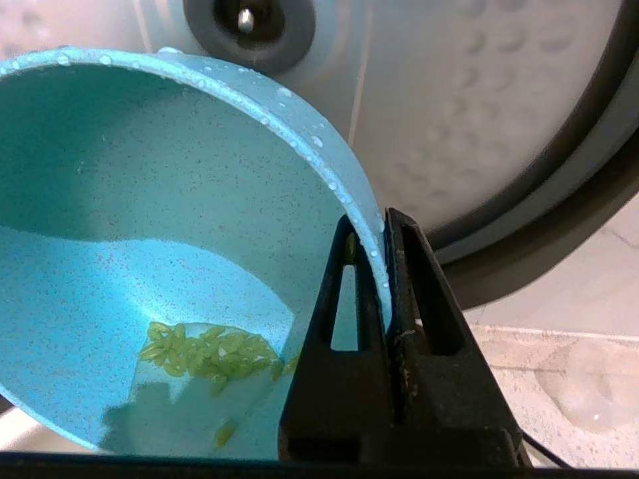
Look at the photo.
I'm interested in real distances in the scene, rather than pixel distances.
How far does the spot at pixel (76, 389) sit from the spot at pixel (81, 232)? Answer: 61 mm
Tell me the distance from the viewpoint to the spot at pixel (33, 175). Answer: 148 mm
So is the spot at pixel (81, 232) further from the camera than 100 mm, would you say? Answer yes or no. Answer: yes
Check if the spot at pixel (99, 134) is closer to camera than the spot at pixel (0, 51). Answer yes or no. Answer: yes
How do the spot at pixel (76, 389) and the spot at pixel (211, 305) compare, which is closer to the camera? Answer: the spot at pixel (76, 389)
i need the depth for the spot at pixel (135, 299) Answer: 189 mm
